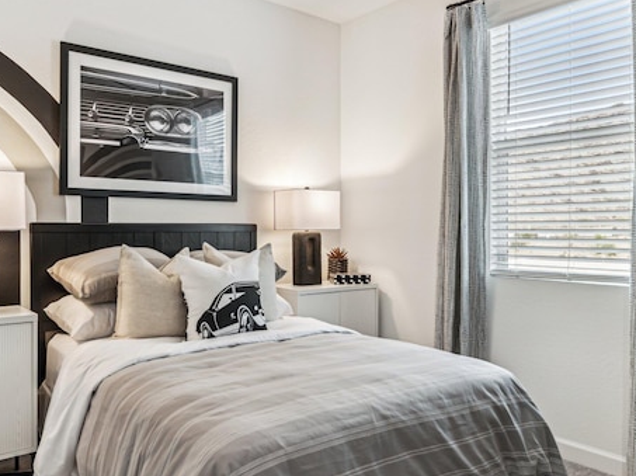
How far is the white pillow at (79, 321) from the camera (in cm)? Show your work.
Endpoints: (43, 310), (115, 324)
Actual size ≈ 34.4 cm
Size in the image = √((115 - 43)² + (324 - 310)²) = 73 px
Focal length ≈ 570 px
Depth = focal length · actual size / size in the image = 570 · 34.4 / 73 = 268.6 cm
